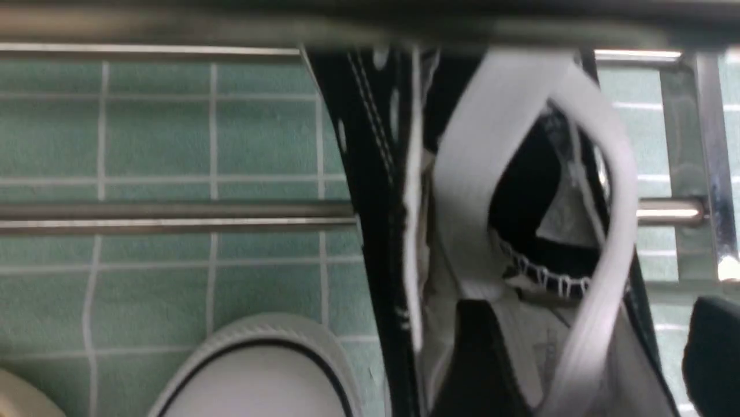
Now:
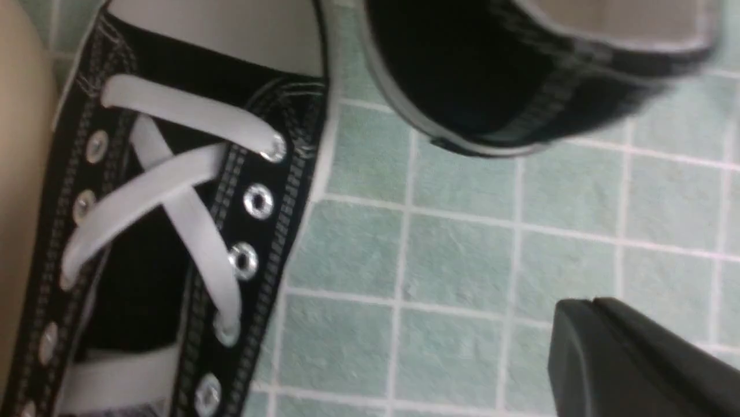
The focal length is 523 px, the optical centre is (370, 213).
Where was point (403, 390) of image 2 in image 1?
out of view
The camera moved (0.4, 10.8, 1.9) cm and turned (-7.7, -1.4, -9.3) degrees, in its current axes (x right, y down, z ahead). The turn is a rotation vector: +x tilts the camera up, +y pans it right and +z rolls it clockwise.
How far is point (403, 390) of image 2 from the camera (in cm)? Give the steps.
In image 1: out of view, so can't triangulate
Estimated depth ≈ 22.7 cm
